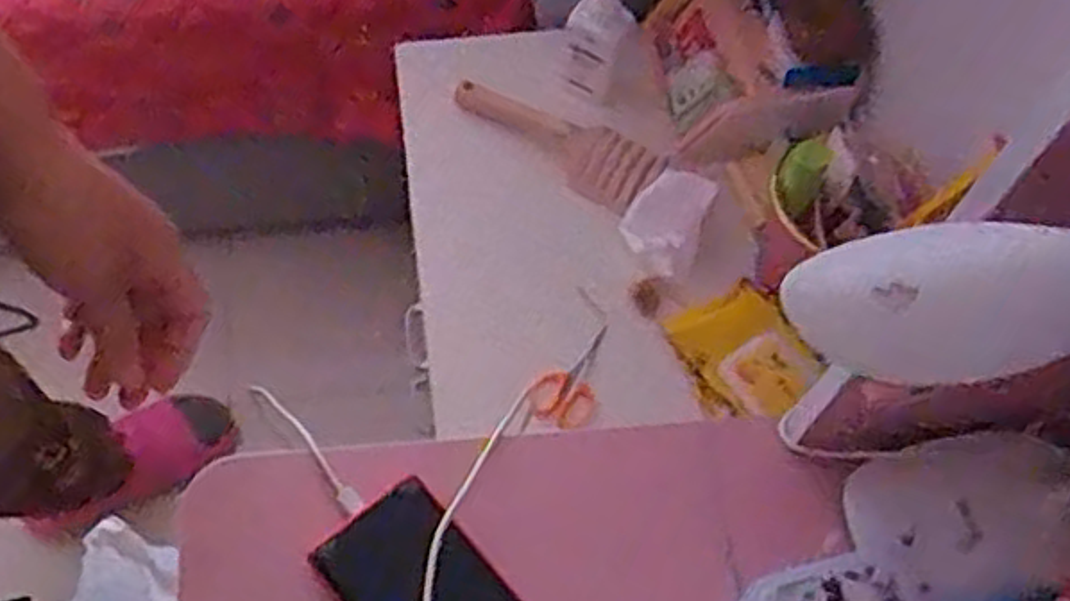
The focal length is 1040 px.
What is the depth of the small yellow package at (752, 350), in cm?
86.6
